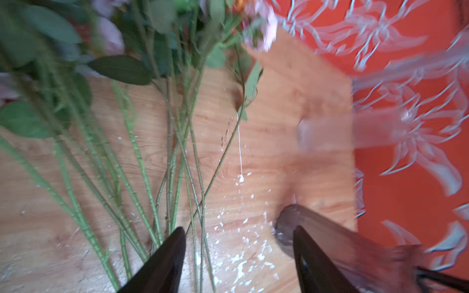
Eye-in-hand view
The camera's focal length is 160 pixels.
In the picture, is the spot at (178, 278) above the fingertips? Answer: no
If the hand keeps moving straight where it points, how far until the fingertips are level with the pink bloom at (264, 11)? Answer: 26.3 centimeters
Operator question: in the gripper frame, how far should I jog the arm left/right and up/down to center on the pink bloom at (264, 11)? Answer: right 4.6 centimeters / up 14.4 centimeters
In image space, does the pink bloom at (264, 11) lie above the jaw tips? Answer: yes
